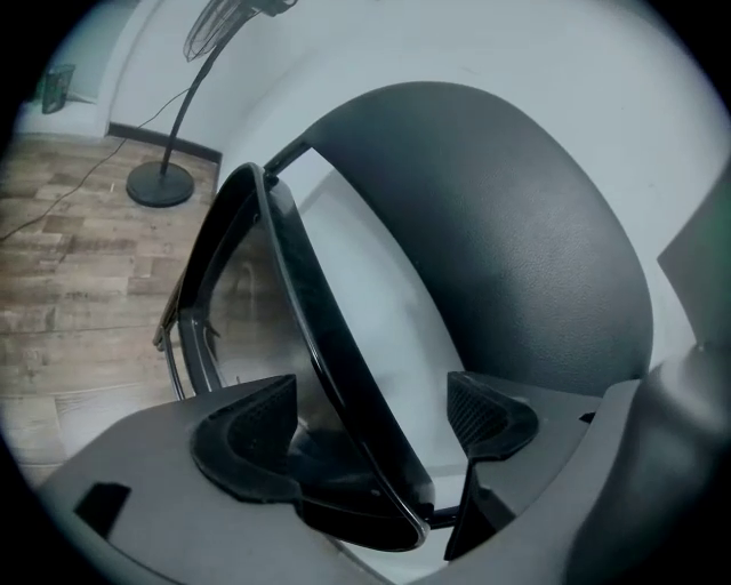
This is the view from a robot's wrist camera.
- distance camera the backrest at [503, 251]
- 11.9 cm
- Find the depth of point [486, 166].
- 12.6 cm
- How far back from the lens is point [347, 191]?
- 23.1 cm
- Tell me the distance from the viewpoint to point [210, 288].
- 19.9 cm
- When you look at this photo, can you tell me which of the two, point [363, 250] or point [313, 201], is positioned farther away from the camera that took it?
- Point [313, 201]
- Quick one: depth of point [386, 238]?
- 19.9 cm
- Give the 3D distance separating point [486, 166] and the backrest at [503, 251].
- 8.9 cm
